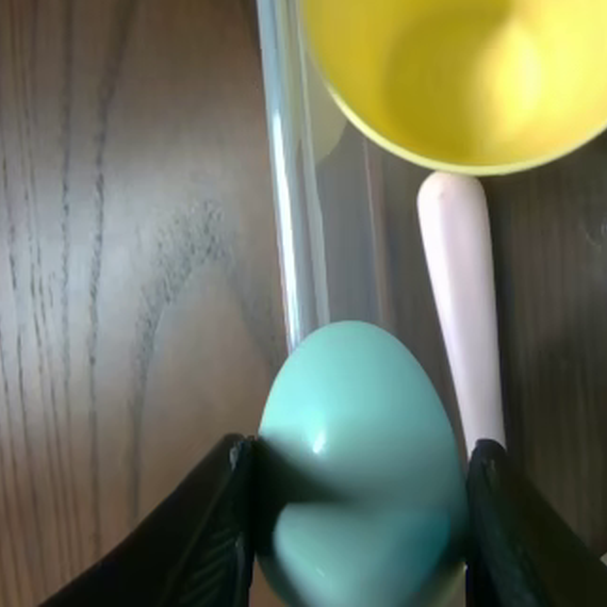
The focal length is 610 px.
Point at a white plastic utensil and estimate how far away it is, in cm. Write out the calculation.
Location: (455, 217)
Endpoints: (439, 315), (495, 306)
Size in pixels = √((495 - 439)² + (315 - 306)²) = 57 px
Real size ≈ 1.8 cm
Depth = focal length · real size / size in pixels = 610 · 1.8 / 57 = 19.3 cm
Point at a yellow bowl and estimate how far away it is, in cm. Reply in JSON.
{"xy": [492, 31], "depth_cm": 19.5}
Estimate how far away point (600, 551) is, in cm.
20.5
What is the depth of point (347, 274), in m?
0.212
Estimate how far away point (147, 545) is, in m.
0.066
